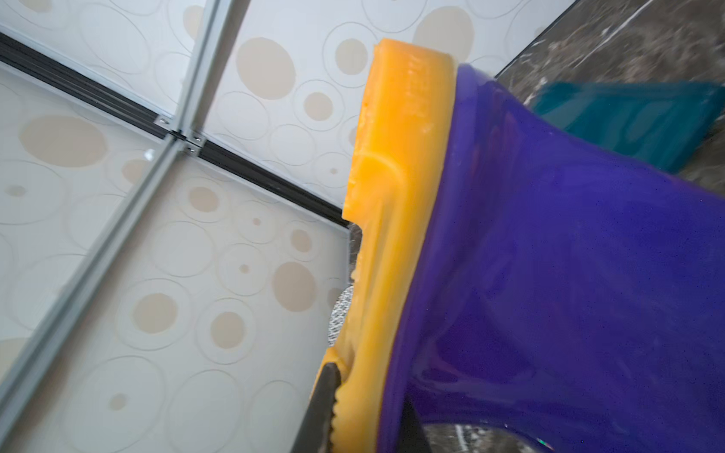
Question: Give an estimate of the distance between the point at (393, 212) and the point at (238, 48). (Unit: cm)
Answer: approx. 55.0 cm

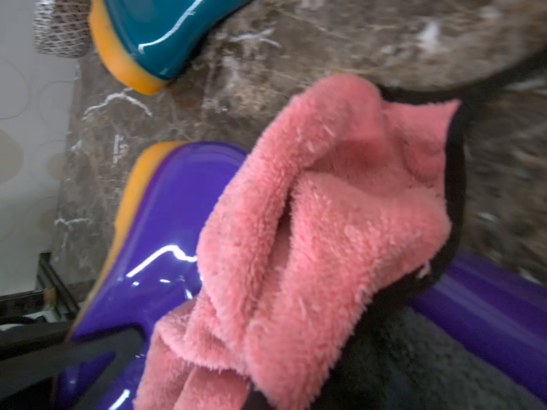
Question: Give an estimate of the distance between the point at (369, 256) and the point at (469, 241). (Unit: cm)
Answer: approx. 7.4 cm

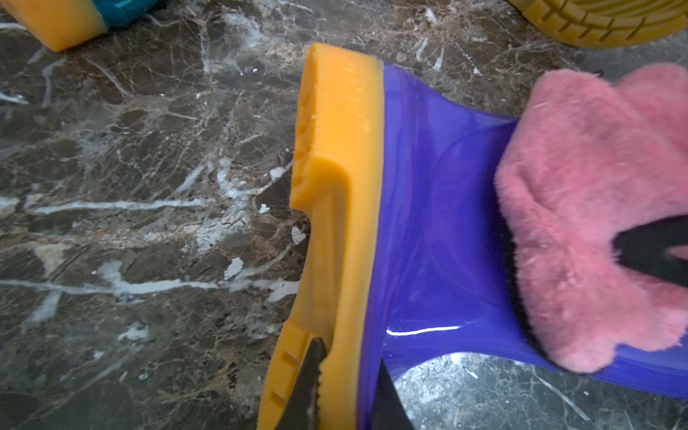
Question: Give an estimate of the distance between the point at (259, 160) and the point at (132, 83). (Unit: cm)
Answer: approx. 8.8 cm

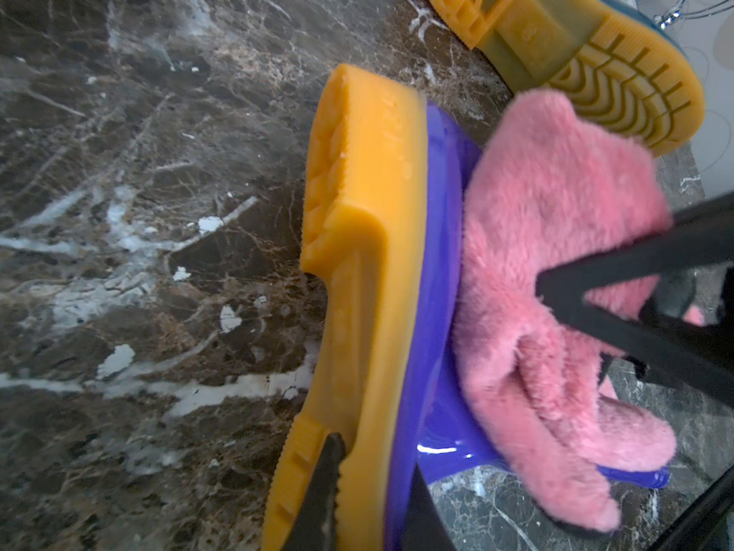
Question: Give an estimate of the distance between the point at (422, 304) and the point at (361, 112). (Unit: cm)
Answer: approx. 5.7 cm

